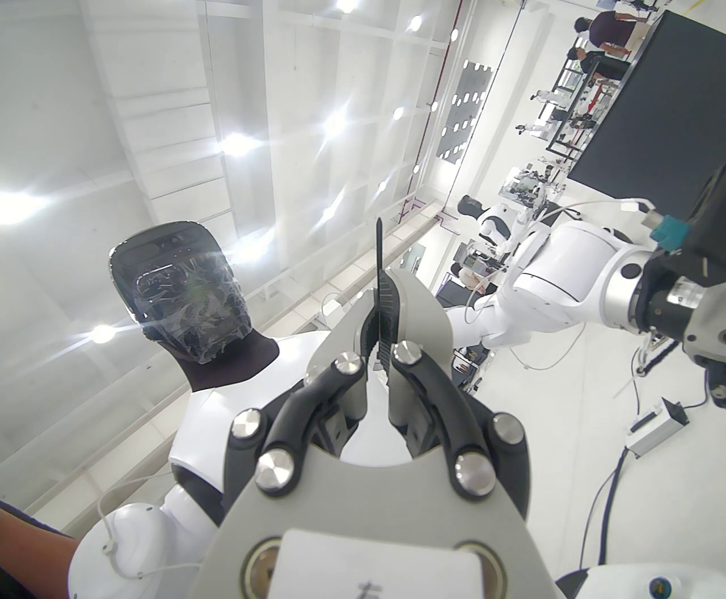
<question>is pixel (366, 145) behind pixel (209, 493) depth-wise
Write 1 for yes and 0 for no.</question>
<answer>1</answer>
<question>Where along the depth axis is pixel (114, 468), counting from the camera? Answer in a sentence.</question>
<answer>I'd say 257 cm.</answer>
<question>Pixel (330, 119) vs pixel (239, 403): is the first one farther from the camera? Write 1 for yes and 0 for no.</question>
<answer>1</answer>
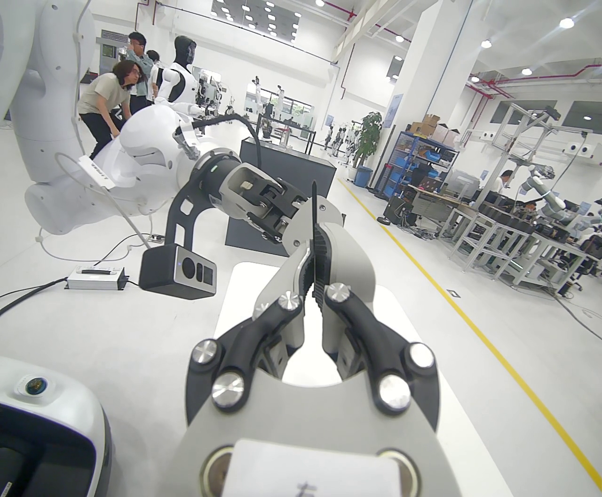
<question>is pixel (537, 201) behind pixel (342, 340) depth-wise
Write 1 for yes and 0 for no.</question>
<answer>1</answer>
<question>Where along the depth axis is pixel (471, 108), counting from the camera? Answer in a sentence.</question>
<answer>I'd say 558 cm.</answer>
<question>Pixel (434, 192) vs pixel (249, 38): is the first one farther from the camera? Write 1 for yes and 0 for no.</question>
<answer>0</answer>
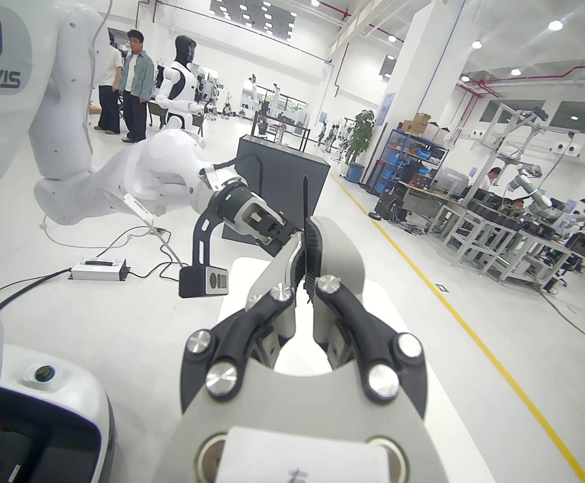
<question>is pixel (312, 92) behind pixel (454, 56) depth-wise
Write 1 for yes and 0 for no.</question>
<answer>1</answer>
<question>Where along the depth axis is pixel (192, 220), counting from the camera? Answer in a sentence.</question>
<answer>I'd say 215 cm.</answer>
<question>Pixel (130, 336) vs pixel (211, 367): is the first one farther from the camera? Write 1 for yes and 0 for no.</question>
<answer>1</answer>
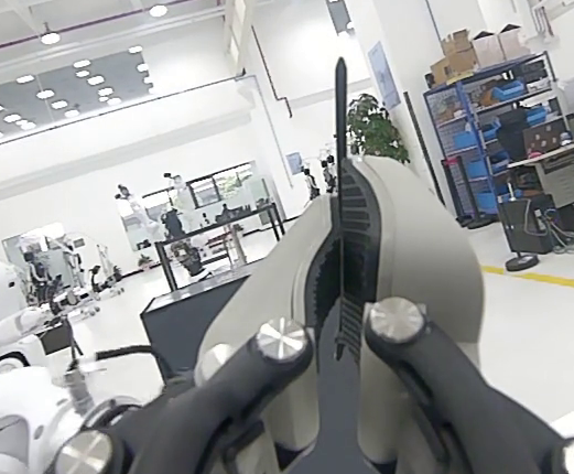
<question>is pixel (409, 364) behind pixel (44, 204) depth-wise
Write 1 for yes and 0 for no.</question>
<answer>0</answer>
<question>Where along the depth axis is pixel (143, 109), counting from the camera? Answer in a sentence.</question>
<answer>I'd say 643 cm.</answer>
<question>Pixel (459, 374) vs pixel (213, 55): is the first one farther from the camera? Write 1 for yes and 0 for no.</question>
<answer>0</answer>
